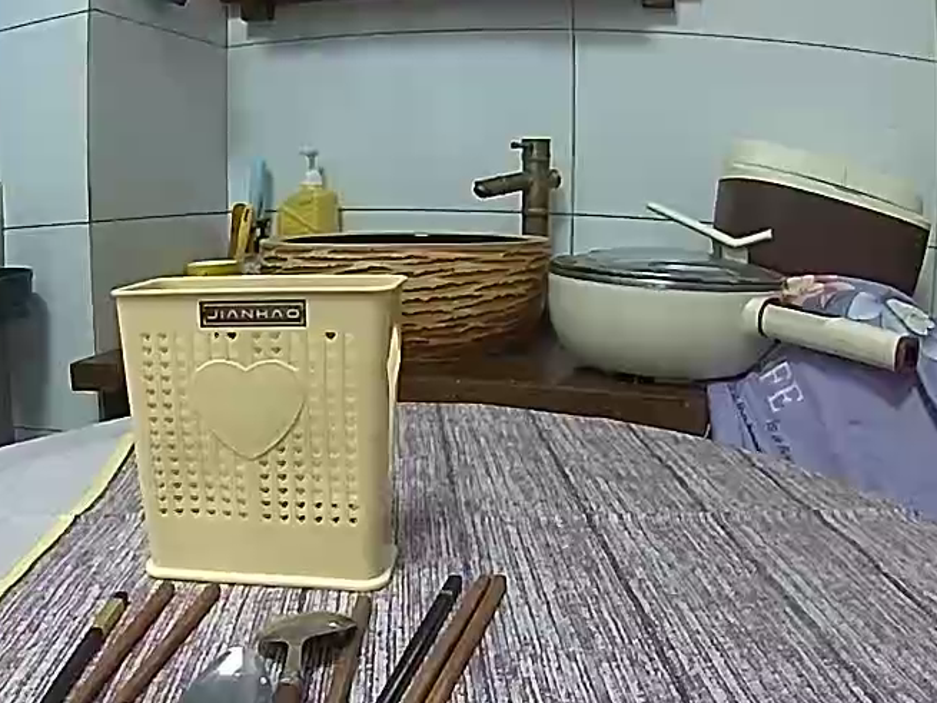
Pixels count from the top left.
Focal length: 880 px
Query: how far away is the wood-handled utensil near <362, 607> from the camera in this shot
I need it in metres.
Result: 0.422 metres
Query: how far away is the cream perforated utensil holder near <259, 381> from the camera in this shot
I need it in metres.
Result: 0.423 metres
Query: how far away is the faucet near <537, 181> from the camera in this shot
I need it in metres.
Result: 1.236 metres
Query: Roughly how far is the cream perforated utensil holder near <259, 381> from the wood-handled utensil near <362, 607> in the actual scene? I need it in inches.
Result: 4.7 inches
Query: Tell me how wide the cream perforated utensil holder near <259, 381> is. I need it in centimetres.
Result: 13.3 centimetres
